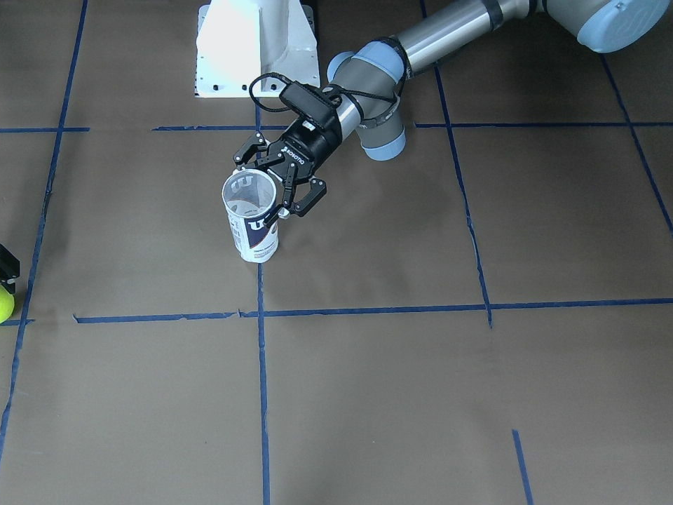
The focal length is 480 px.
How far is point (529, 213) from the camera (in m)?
0.938
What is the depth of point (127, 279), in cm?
84.9
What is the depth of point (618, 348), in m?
0.842
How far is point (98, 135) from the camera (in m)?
0.970
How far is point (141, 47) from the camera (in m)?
1.073
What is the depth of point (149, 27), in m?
1.092
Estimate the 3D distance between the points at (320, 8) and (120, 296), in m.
0.805
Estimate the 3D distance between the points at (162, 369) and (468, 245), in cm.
58.9
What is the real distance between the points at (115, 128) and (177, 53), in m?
0.234
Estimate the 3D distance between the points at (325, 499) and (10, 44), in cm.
111.8
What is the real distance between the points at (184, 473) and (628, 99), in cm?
118.1
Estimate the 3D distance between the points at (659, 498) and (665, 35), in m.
1.058
